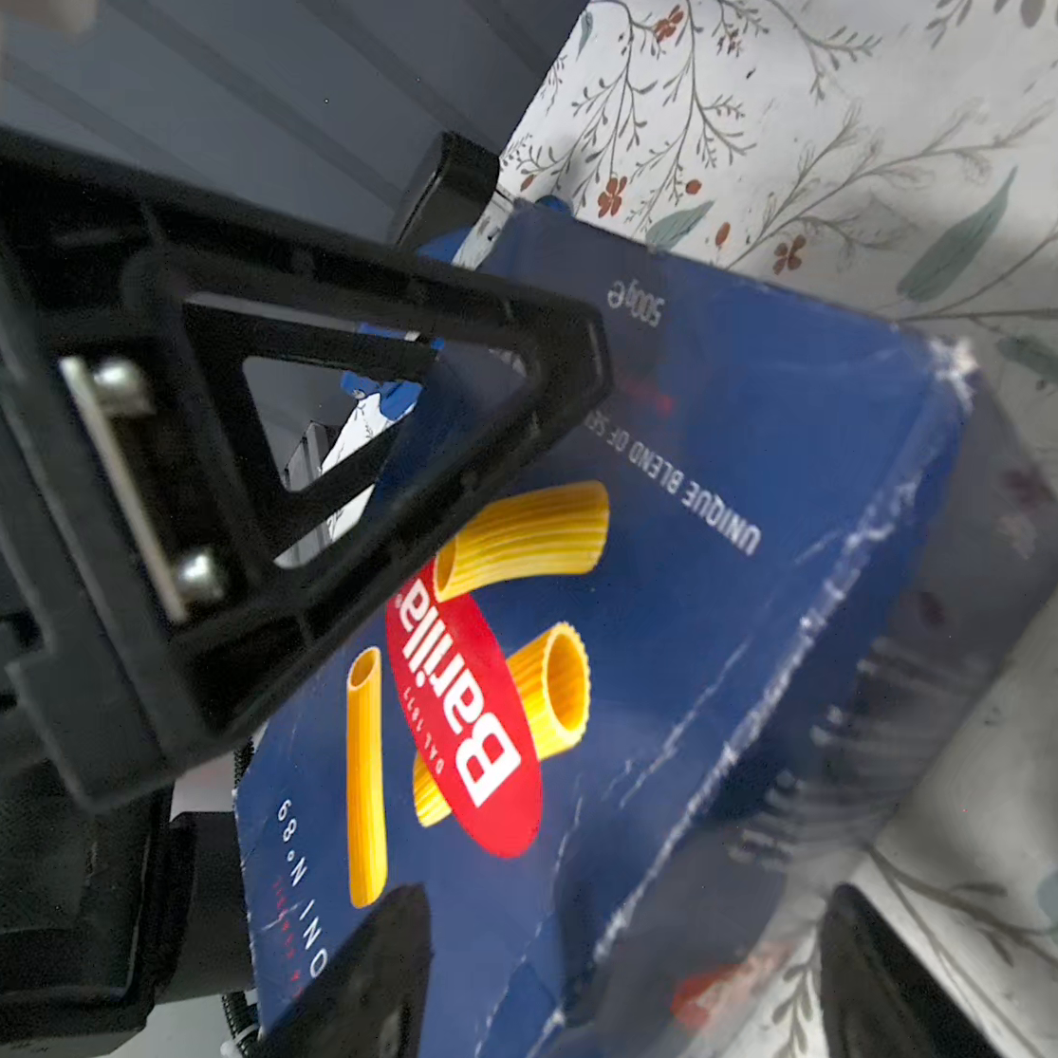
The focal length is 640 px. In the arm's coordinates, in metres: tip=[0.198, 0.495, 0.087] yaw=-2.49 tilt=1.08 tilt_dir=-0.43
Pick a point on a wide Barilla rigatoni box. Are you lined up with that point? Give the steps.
Wide Barilla rigatoni box: pixel (621, 729)
Going straight down, the gripper lands at: (617, 919)
Offset right in the image ≈ 0.002 m
Offset up in the image ≈ 0.025 m
Image right, in the arm's axes = (cos(yaw), sin(yaw)) = (cos(-2.49), sin(-2.49)) = (-0.795, -0.606)
Image up, in the arm's axes = (-sin(yaw), cos(yaw)) = (0.606, -0.795)
Move = offset right × image right + offset up × image up = 0.002 × (-0.795, -0.606) + 0.025 × (0.606, -0.795) = (0.014, -0.021) m
Target = tip + move = (0.198, 0.495) + (0.014, -0.021) = (0.212, 0.474) m
Length of the move = √(0.014² + (-0.021)²) = 0.025 m
Lined up (within 0.02 m)? 0.025 ≥ 0.02, so no
